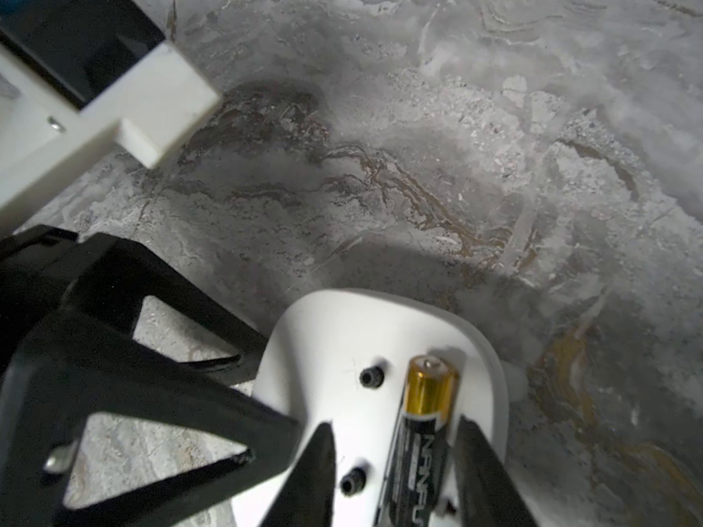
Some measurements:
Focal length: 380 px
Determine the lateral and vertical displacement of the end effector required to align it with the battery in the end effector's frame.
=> 0.006 m right, 0.014 m down
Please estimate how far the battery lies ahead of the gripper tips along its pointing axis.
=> 0.009 m
